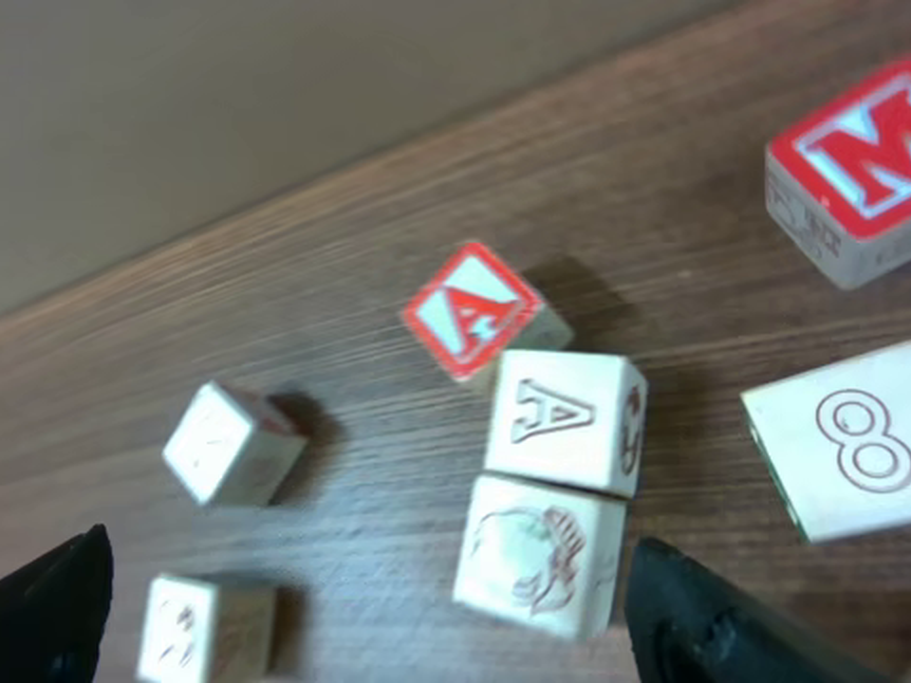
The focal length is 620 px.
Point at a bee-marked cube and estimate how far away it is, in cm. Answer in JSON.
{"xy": [536, 579], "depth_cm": 13.6}
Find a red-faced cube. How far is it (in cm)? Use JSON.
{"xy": [873, 167], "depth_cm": 12.2}
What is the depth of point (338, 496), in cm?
20.5
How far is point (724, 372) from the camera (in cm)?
15.4
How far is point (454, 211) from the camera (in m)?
0.210
